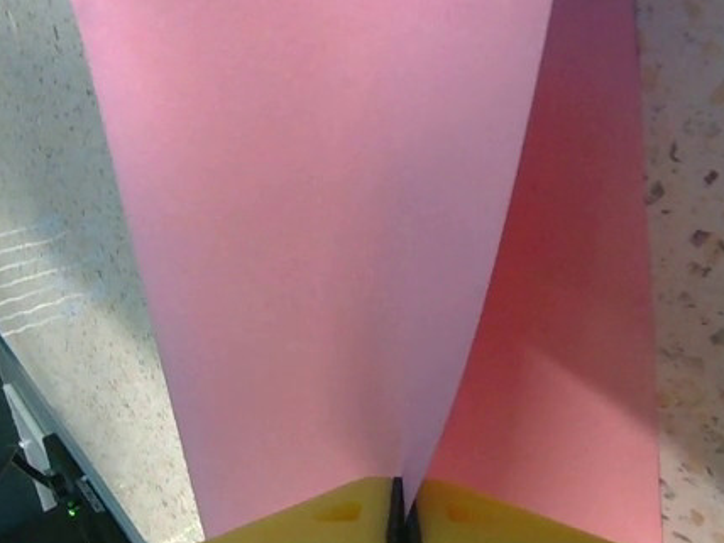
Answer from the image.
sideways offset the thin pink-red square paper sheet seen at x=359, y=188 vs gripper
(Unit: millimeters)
Left 7 mm
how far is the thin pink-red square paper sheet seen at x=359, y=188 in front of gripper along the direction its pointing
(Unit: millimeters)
35 mm
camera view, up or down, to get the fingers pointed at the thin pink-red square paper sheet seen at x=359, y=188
Up
